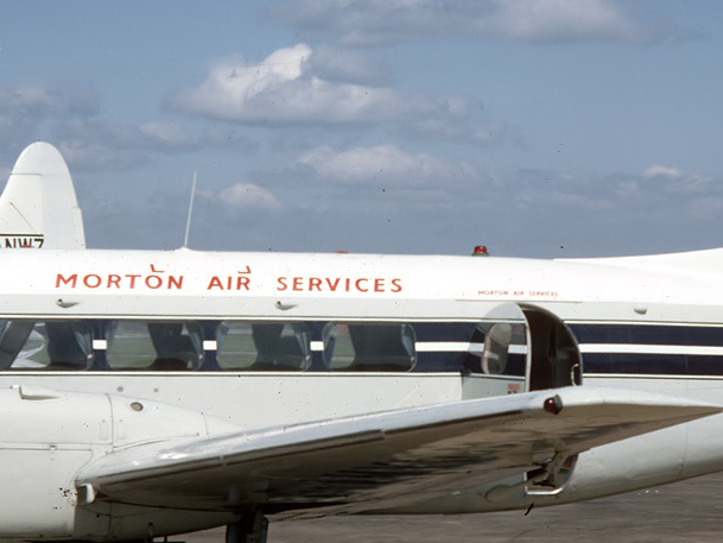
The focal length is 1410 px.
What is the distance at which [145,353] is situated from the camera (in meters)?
11.9

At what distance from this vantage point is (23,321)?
1178cm

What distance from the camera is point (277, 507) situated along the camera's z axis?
10895mm

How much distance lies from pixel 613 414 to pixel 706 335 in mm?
5756

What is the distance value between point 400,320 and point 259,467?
3462 millimetres

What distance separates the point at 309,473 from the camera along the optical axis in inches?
373

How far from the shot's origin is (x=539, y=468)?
10.5 metres

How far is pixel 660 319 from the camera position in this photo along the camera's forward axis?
12.8 meters

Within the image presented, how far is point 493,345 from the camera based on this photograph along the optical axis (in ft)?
40.4

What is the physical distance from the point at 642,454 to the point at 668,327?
1.22m

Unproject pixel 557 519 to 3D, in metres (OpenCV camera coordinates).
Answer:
(2.58, 3.28, 18.41)

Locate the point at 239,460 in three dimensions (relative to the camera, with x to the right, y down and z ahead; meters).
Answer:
(-0.78, 1.21, 8.98)

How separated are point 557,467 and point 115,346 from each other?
396 cm

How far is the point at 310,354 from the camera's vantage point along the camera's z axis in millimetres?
12106

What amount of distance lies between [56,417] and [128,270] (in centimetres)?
237

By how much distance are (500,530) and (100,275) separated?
7.34 m

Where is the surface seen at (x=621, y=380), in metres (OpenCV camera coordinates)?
(2.33, 0.98, 12.56)

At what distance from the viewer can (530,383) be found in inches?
480
